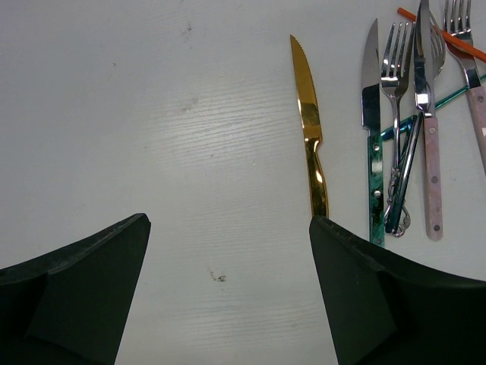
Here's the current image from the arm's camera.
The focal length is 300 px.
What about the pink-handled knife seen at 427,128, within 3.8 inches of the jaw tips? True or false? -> False
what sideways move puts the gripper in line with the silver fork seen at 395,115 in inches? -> The sideways correction needed to align the end effector with the silver fork seen at 395,115 is 6.2 inches to the right.
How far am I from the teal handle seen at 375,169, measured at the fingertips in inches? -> The distance from the fingertips to the teal handle seen at 375,169 is 7.9 inches.
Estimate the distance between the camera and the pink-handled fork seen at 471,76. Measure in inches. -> Along the camera's viewing axis, the pink-handled fork seen at 471,76 is 11.0 inches out.
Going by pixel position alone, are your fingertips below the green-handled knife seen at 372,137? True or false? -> True.
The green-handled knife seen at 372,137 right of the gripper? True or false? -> True
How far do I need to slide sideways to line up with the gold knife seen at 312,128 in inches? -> Lining my fingers up with the gold knife seen at 312,128 takes a sideways move of 3.1 inches to the right.
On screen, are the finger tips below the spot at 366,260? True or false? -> False.
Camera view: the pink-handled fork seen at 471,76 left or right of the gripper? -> The side of the gripper that the pink-handled fork seen at 471,76 is on is the right.
